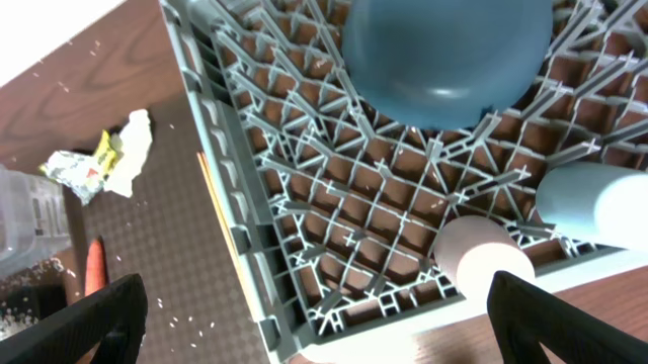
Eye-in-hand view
Q1. the surface at (108, 245) further than 30 cm from cam
Write 1 for yes and 0 for no.
A1. 1

Q2. What's the camera depth reading for the surface at (310, 230)?
A2. 40.4 cm

Q3. Are the camera and the surface at (619, 171) less than 50 cm apart? Write 1 for yes and 0 for no.
A3. 1

Q4. The surface at (473, 268) is how far from the camera?
A4. 26.1 cm

Q5. Tell me the distance between the camera and the surface at (68, 201).
A5. 51.6 cm

Q6. distance camera the surface at (222, 235)
A6. 44.1 cm

Q7. Estimate the distance from the camera to the surface at (345, 212).
A7. 39.5 cm

